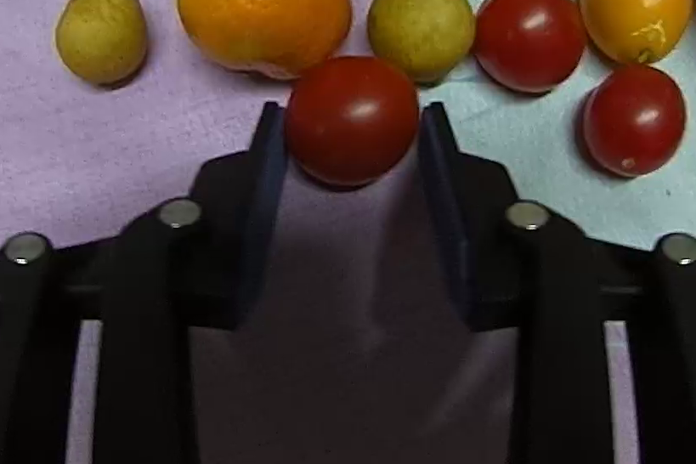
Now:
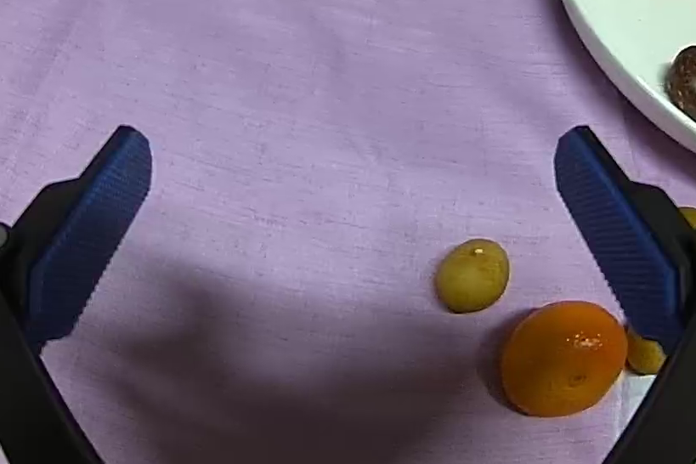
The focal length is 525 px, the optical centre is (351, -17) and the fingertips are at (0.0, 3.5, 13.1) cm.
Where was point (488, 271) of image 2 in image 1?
[93, 11]
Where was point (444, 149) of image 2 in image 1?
out of view
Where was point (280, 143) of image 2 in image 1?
out of view
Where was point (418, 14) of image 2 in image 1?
out of view
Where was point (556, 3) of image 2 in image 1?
out of view
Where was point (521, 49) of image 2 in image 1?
out of view
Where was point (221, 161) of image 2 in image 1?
out of view
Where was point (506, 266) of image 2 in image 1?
out of view
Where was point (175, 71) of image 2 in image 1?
out of view
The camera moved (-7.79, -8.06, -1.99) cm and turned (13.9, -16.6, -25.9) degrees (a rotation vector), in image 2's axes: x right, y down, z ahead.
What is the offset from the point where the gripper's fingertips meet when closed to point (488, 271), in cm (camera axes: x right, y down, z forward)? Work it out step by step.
Match in image 1: (93, 11)
Lens distortion: too large to triangulate
Depth ≈ 15.3 cm
Right of the camera ≈ 4.6 cm
Down from the camera ≈ 9.7 cm
Offset = (right, down, depth) - fingertips = (4.6, 9.7, 15.3) - (0.0, 3.5, 13.1) = (4.6, 6.2, 2.2) cm
Between the fingers? no
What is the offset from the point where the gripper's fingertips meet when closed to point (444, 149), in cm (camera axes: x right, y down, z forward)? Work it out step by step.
Match in image 1: out of view, so can't triangulate
Depth ≈ 20.9 cm
Right of the camera ≈ 3.9 cm
Down from the camera ≈ 6.9 cm
Offset = (right, down, depth) - fingertips = (3.9, 6.9, 20.9) - (0.0, 3.5, 13.1) = (3.9, 3.4, 7.8) cm
Between the fingers? no
